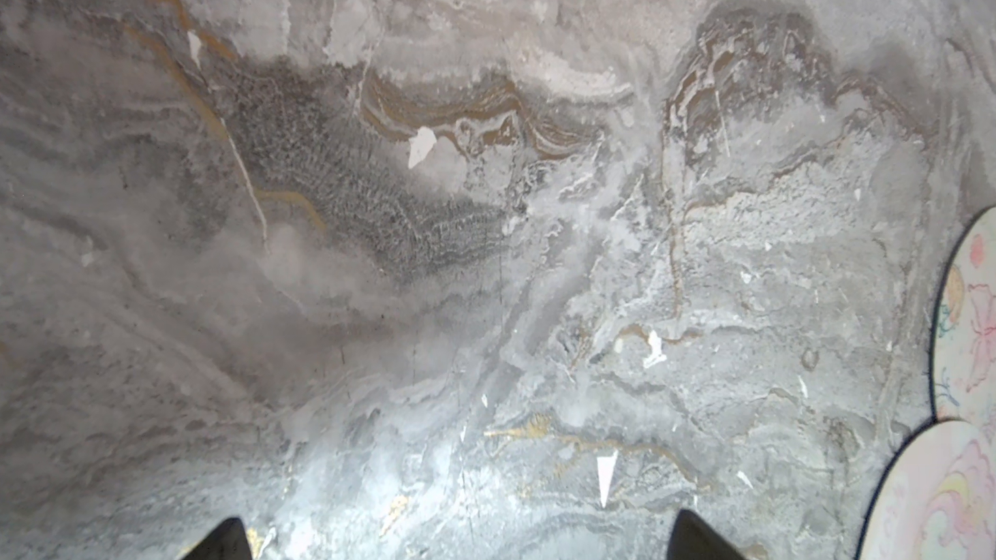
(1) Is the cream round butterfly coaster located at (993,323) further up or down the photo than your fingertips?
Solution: Up.
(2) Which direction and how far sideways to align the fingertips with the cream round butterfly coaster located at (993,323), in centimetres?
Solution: 34.9 right
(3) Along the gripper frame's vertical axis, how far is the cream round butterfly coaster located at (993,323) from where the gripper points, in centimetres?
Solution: 7.7 down
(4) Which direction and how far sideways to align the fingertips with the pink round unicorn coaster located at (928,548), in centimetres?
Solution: 28.3 right
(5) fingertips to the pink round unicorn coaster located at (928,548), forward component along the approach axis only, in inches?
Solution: 4.4
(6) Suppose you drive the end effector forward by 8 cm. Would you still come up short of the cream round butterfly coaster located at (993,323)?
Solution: Yep.
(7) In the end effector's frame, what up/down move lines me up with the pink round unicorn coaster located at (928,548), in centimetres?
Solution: 17.7 down
